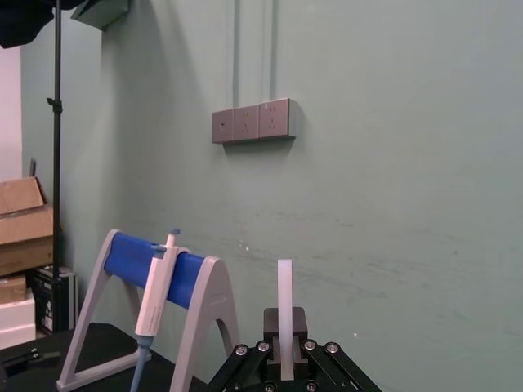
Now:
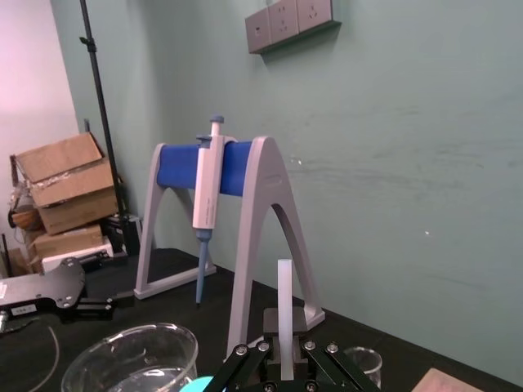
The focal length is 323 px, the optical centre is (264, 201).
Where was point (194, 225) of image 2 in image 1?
[137, 332]
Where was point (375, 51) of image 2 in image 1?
[321, 167]
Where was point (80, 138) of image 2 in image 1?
[23, 182]
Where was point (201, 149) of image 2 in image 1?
[154, 259]
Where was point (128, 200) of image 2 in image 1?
[65, 250]
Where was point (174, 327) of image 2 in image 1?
out of view
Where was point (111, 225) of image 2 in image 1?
[39, 278]
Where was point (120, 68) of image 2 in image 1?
[82, 121]
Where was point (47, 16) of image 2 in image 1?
[13, 55]
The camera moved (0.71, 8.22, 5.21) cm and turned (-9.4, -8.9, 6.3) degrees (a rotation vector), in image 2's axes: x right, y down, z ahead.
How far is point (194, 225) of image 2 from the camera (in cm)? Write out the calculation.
Same point in image 1: (137, 332)
Lens distortion: small
With the camera's turn undone = (137, 332) rotated by (9.4, 8.9, -6.3) degrees = (208, 279)
Shift in y = 279 - 225 = 54 px
Pixels from centre = 279 - 201 = 78 px
Depth = (focal length * move down - pixels from centre * move ahead) / shift = (323 * 8.22 - 78 * 5.21) / 54 = (2655.06 - 406.38) / 54 = 2248.68 / 54 = 41.6 cm
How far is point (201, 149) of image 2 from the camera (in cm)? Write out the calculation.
Same point in image 1: (154, 259)
Lens distortion: small
With the camera's turn undone = (154, 259) rotated by (9.4, 8.9, -6.3) degrees = (213, 213)
Shift in y = 213 - 149 = 64 px
Pixels from centre = 213 - 201 = 12 px
Depth = (focal length * move down - pixels from centre * move ahead) / shift = (323 * 8.22 - 12 * 5.21) / 64 = (2655.06 - 62.52) / 64 = 2592.54 / 64 = 40.5 cm
